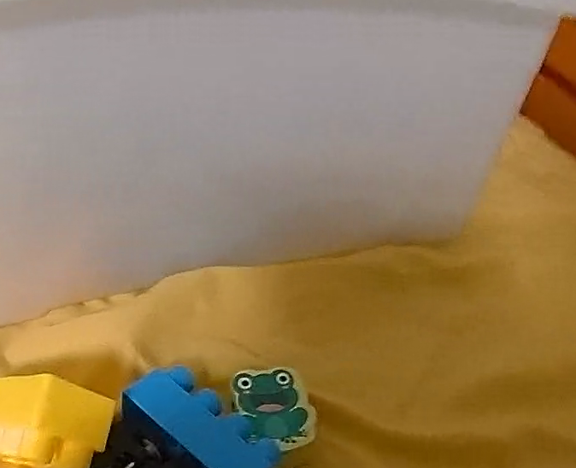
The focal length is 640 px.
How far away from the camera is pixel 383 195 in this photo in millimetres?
267

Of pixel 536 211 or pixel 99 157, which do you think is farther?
pixel 536 211

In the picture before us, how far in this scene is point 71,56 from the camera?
0.558ft

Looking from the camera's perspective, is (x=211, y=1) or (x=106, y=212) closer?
(x=211, y=1)

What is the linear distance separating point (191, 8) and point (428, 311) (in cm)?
15.4

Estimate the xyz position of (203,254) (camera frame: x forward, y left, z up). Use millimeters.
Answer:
(246, 32, -8)

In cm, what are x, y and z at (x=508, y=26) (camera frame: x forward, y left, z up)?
(22.5, -8.3, 8.3)

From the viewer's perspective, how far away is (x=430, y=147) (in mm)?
258

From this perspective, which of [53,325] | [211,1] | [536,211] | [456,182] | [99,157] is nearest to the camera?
[211,1]

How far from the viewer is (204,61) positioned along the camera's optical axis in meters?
0.190

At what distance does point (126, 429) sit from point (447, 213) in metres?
0.181

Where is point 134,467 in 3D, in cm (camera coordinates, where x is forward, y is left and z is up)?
(16.8, 4.3, -6.5)

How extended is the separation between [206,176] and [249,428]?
88 millimetres

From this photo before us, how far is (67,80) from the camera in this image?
175 millimetres

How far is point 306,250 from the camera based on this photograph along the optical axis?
0.269 meters

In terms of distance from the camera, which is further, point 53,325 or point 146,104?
point 53,325

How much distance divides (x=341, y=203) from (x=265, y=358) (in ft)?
0.238

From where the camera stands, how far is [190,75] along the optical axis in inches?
7.53

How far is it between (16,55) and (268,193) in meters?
0.108

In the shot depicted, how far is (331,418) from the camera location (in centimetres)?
21.1

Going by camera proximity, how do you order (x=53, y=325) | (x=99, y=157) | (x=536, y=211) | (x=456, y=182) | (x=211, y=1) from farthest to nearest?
1. (x=536, y=211)
2. (x=456, y=182)
3. (x=53, y=325)
4. (x=99, y=157)
5. (x=211, y=1)

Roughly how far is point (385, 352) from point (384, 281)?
39 millimetres

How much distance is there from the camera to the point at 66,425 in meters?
0.156
